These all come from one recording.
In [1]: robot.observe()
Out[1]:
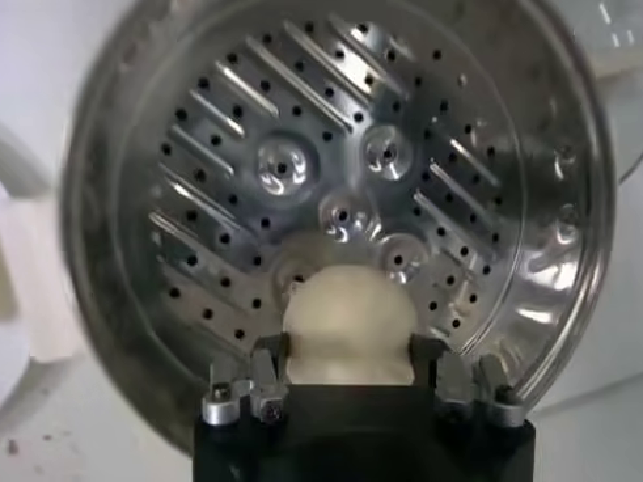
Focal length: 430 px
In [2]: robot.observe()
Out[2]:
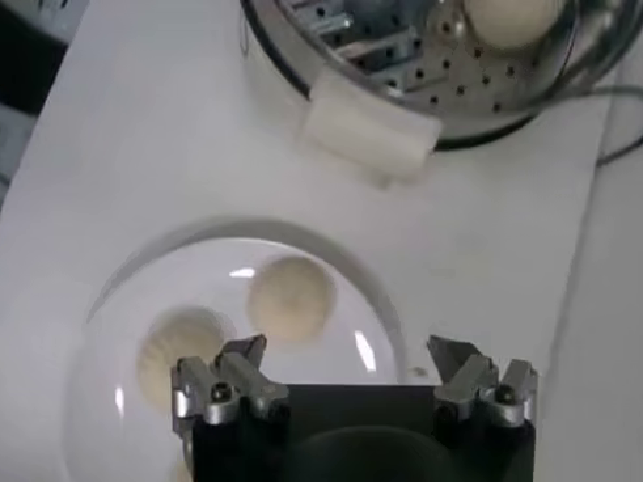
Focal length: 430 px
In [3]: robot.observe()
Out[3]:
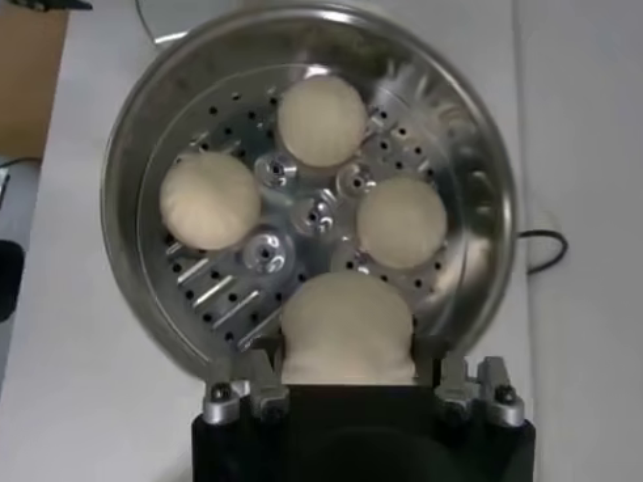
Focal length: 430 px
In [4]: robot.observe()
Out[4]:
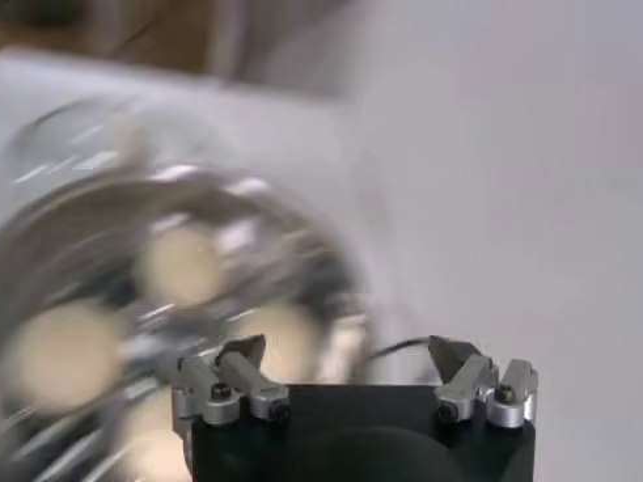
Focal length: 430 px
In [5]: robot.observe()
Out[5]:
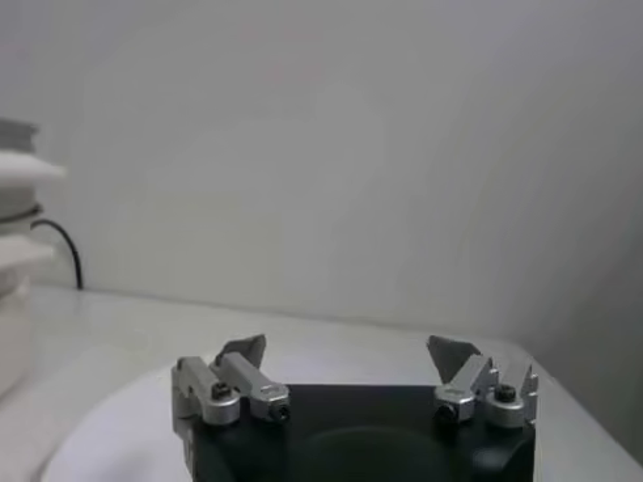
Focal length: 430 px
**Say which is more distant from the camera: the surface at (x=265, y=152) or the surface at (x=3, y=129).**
The surface at (x=265, y=152) is farther.

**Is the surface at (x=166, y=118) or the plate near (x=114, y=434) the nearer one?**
The plate near (x=114, y=434) is closer.

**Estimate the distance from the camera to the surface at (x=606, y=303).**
Somewhere near 59.6cm.

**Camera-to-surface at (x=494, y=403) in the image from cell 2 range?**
It's roughly 14.6cm from the lens.

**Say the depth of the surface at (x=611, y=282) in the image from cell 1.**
The camera is 51.9cm from the surface at (x=611, y=282) in the image from cell 1.

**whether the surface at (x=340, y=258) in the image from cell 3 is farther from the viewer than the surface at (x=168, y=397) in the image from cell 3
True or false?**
False.

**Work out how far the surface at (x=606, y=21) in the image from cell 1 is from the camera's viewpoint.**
Somewhere near 46.4cm.

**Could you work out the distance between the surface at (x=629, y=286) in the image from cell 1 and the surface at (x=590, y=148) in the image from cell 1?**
Estimated: 37.3cm.

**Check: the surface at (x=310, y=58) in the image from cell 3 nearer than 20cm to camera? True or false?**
False.

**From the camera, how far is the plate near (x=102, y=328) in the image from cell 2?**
It's 39.0cm away.

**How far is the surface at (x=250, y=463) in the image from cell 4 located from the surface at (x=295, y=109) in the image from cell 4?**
About 74.8cm, straight-line.

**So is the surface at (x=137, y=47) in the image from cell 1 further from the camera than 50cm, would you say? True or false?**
False.

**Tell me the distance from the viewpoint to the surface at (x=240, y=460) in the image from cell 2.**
I'd estimate 12.8cm.

